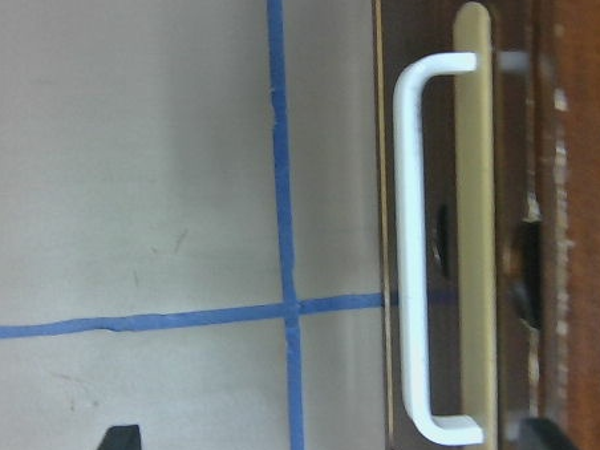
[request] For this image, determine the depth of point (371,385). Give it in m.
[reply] 0.452 m
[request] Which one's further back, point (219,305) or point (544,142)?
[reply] point (219,305)
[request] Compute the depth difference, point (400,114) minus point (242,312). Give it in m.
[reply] -0.144 m
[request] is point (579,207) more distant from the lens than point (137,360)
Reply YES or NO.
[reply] NO
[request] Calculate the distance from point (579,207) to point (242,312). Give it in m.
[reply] 0.260 m
